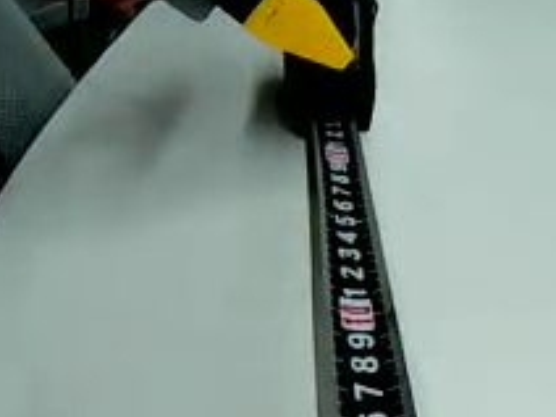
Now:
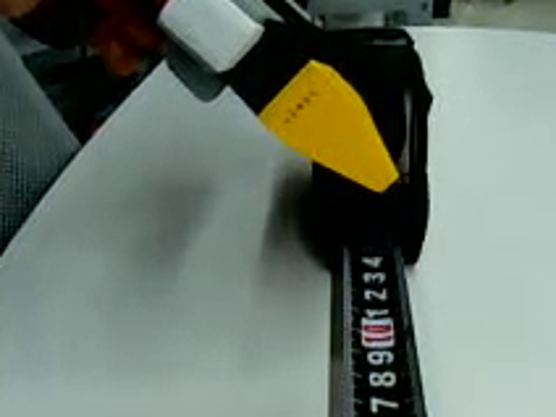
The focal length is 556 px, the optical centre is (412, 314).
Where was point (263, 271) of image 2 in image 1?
[245, 142]
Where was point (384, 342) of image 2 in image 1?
[341, 164]
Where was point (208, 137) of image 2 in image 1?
[191, 60]
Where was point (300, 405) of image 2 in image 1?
[278, 222]
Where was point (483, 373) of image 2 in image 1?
[424, 194]
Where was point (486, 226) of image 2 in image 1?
[427, 102]
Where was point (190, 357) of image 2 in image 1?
[188, 202]
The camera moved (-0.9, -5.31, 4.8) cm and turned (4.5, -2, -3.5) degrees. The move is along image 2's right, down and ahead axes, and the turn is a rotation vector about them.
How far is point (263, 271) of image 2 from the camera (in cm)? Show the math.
Match in image 1: (245, 142)
Lens distortion: too large to triangulate
Estimated depth ≈ 22.5 cm
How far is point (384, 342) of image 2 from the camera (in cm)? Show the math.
Match in image 1: (341, 164)
Lens distortion: small
With the camera's turn undone = (341, 164) rotated by (-4.5, 2, 3.5) degrees = (369, 207)
Disparity in y = 207 - 342 = -135 px
Pixels from centre = 207 - 314 = -107 px
Depth = (focal length * move down - pixels from centre * move ahead) / disparity = (556 * (-5.31) - (-107) * 4.8) / (-135) = (-2952.36 - (-513.6)) / (-135) = -2438.76 / (-135) = 18.1 cm
